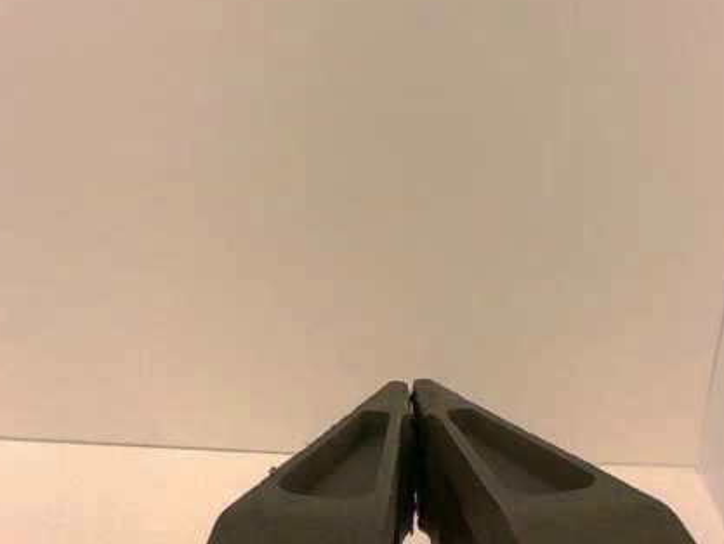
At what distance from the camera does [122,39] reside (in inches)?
18.88

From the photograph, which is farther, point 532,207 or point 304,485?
point 532,207

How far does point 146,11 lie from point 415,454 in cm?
42.4

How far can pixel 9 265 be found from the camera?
21.60 inches

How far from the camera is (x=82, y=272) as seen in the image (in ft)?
1.791

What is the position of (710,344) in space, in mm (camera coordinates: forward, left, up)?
(532, -254, -53)

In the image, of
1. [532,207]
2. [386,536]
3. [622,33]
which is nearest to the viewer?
[386,536]

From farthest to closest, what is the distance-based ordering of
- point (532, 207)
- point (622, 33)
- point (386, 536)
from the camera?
point (532, 207) > point (622, 33) > point (386, 536)

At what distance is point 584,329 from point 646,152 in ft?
0.437

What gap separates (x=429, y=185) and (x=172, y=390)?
10.18 inches

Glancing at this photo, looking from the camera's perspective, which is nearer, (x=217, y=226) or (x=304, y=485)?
(x=304, y=485)

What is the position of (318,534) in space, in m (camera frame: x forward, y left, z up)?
(0.078, 0.005, -0.028)

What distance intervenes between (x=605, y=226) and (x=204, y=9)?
300 millimetres

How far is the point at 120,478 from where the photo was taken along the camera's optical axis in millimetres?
564

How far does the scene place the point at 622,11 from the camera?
44.8 cm

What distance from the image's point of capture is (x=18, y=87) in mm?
498

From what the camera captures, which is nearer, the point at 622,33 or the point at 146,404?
the point at 622,33

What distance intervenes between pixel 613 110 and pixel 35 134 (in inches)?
15.26

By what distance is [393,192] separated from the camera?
501 mm

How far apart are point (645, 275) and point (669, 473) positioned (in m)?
0.163

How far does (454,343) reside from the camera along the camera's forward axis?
1.776ft

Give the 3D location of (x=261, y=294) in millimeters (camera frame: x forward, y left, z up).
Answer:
(540, 73, -17)

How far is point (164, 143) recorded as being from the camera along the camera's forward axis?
50.3 cm
